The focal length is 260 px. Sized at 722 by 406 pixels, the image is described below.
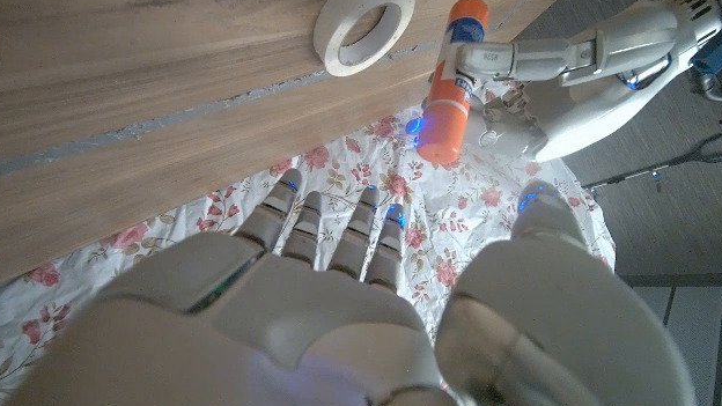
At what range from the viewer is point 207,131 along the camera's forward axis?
0.314m

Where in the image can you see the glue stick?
(456,80)

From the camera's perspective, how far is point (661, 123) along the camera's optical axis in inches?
51.50

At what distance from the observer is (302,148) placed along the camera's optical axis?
1.852 feet

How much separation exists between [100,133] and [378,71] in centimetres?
36.3

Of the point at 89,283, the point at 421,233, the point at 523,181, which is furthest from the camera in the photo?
the point at 523,181

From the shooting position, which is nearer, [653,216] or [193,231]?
[193,231]

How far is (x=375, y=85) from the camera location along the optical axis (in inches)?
18.90

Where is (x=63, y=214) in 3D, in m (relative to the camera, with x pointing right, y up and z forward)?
(-0.343, -0.013, 0.300)

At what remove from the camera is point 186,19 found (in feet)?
0.610

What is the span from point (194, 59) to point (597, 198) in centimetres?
224.0

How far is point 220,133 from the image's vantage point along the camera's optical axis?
33.4 centimetres

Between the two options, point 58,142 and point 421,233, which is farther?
point 421,233

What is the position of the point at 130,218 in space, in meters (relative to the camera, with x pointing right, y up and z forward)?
(-0.354, -0.022, 0.399)

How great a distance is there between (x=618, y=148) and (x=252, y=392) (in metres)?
2.108

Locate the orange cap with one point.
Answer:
(444,132)

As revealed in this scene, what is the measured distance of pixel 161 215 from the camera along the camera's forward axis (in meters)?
0.456

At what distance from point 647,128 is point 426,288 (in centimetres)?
162.2

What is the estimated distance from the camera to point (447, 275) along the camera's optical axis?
0.638 metres
